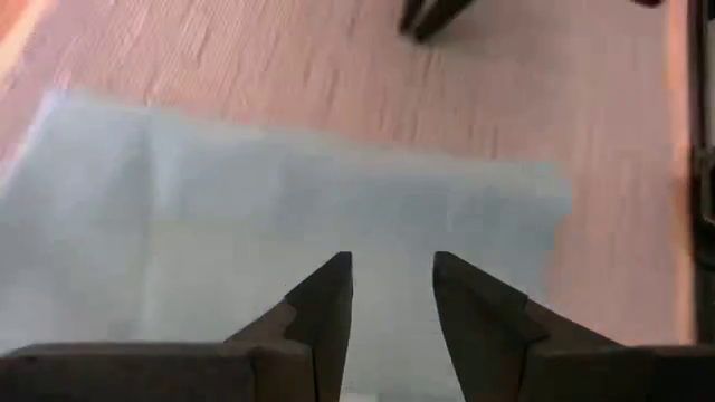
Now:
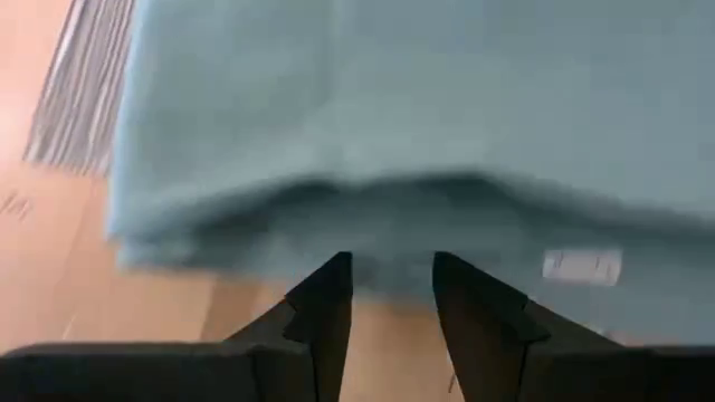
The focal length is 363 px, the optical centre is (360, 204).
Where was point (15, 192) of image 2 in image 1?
out of view
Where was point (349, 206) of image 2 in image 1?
out of view
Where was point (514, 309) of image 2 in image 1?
on the gripper
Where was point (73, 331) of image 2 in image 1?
out of view
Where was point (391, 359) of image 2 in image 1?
out of view
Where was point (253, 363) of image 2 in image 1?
on the gripper
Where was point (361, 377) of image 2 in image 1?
out of view
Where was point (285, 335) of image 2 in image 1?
on the gripper
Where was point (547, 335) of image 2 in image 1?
on the gripper
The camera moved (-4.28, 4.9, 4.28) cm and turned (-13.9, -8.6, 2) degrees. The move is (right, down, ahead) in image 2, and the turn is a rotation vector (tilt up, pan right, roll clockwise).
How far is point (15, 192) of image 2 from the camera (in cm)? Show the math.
In image 1: out of view, so can't triangulate
Depth ~ 11.5 cm
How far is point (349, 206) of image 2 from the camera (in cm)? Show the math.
In image 1: out of view, so can't triangulate
Depth ~ 11.4 cm
